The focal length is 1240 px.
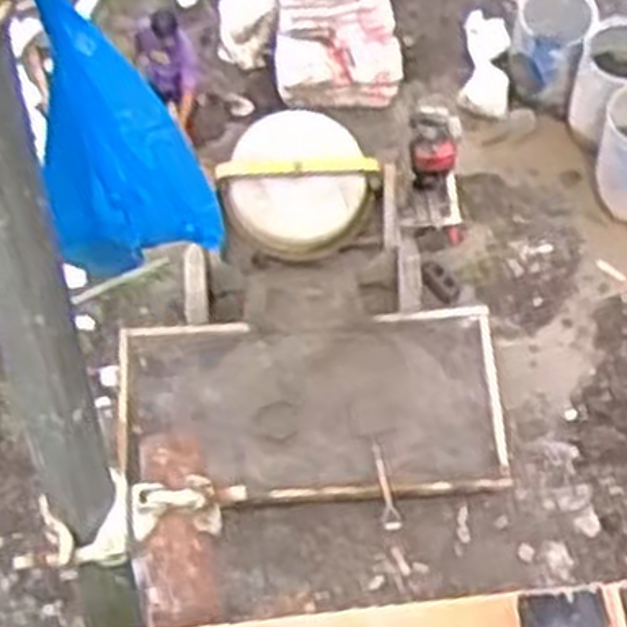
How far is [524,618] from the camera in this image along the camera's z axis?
2.533 ft

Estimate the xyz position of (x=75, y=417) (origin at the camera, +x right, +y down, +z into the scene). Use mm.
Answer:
(-145, 64, 769)

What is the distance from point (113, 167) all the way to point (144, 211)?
1.63 inches

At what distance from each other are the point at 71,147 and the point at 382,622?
34.2cm

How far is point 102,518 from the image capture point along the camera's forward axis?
0.847m

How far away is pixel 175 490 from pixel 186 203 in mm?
219

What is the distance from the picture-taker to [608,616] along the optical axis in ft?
2.525

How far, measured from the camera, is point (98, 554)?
84.3 centimetres

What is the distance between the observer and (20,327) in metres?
0.695

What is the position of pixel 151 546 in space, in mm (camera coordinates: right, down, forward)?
(-110, 158, 849)

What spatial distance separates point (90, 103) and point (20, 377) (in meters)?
0.167

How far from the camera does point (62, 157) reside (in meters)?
0.702

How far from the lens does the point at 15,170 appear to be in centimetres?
61.9

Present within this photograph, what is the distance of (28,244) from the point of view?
655 millimetres

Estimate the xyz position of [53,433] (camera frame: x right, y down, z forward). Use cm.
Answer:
(-15.8, 7.3, 76.5)

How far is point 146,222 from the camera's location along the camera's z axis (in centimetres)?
73.7
